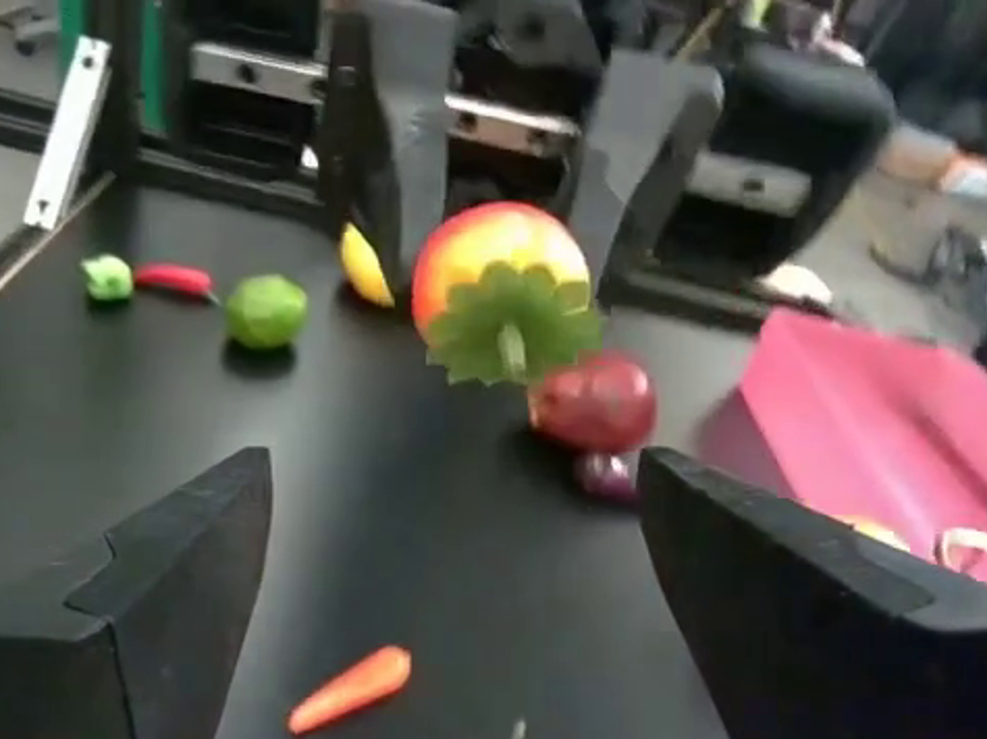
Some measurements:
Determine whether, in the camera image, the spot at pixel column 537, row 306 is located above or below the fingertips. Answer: above
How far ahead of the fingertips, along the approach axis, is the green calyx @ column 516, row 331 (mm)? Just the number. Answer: 13
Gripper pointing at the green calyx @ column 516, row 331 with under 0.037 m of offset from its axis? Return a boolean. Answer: true
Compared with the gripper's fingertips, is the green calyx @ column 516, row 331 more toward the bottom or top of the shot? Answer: top
